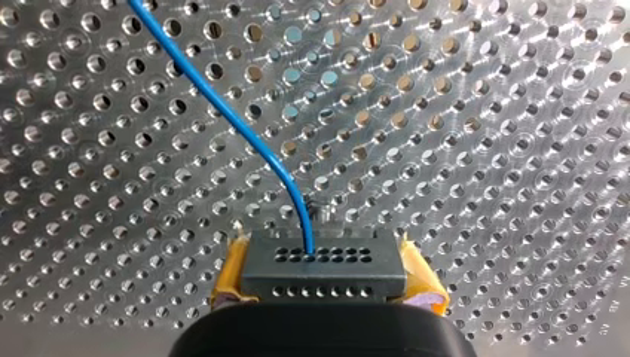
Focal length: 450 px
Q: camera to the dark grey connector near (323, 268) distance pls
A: 11.4 centimetres from the camera.
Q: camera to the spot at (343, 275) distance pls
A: 11.1 centimetres from the camera.
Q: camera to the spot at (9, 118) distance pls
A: 27.2 centimetres from the camera.
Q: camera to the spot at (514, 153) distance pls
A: 28.2 centimetres from the camera.
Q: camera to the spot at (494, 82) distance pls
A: 26.7 centimetres from the camera.
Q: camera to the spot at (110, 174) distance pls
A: 28.7 centimetres from the camera.
